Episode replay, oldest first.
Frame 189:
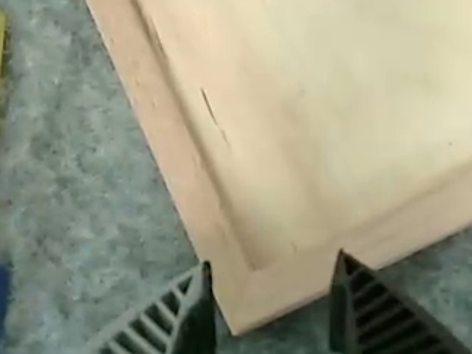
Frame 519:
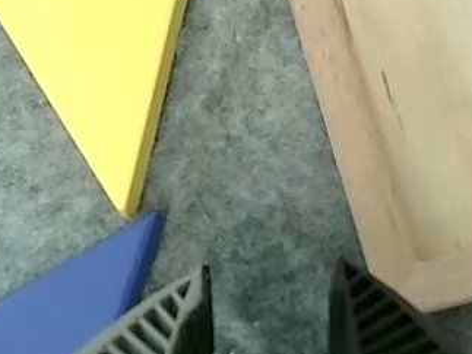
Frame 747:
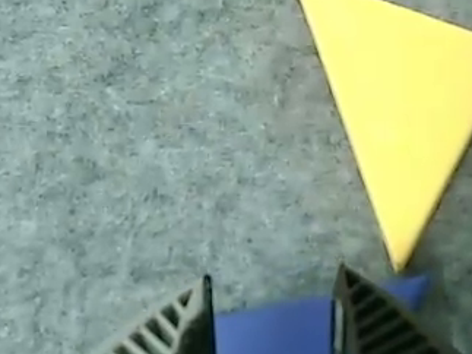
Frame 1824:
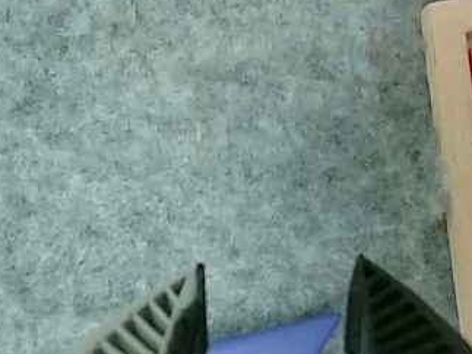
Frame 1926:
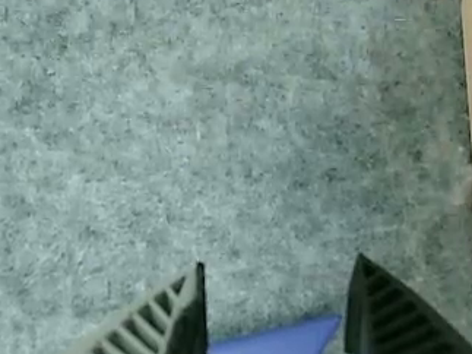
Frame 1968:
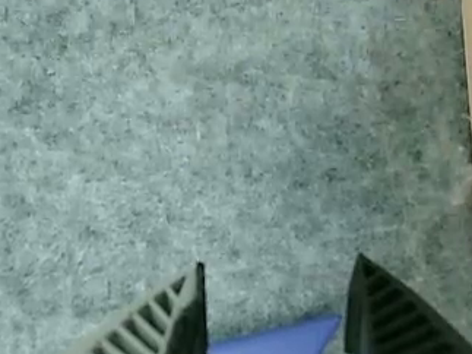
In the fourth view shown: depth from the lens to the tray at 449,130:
178 mm
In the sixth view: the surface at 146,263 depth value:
189 mm
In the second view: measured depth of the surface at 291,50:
153 mm
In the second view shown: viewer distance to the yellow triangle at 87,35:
157 mm
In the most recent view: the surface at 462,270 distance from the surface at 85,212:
107 mm
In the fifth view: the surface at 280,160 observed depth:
183 mm
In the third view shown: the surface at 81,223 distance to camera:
174 mm
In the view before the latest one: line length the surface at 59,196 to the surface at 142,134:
30 mm
